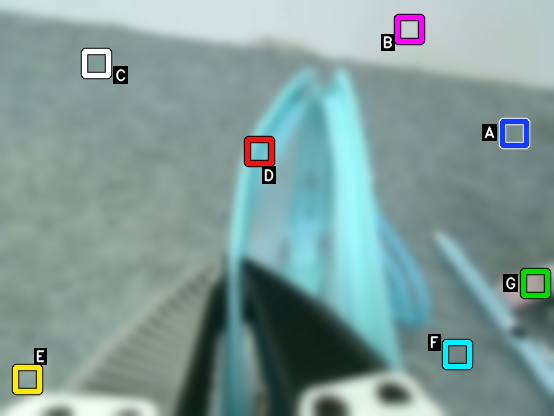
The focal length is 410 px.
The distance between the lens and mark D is 16.0 cm.
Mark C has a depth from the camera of 50.8 cm.
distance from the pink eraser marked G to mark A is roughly 24.7 cm
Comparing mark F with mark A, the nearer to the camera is mark F.
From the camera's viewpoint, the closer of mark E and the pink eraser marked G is mark E.
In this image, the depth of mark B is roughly 55.8 cm.
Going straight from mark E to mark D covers 23.9 cm.
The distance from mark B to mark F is 42.7 cm.
